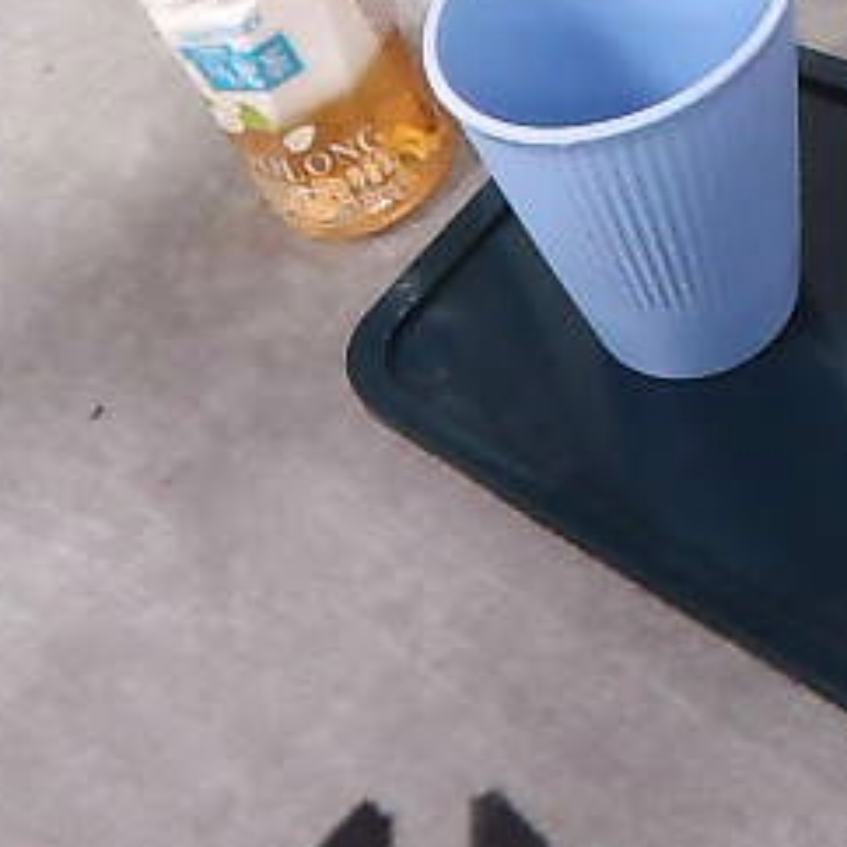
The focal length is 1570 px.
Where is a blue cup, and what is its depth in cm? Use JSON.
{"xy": [610, 40], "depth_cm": 39.6}
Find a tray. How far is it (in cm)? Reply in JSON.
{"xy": [820, 498], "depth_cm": 38.7}
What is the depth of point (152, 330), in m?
0.512
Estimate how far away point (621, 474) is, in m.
0.412
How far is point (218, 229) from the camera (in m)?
0.527
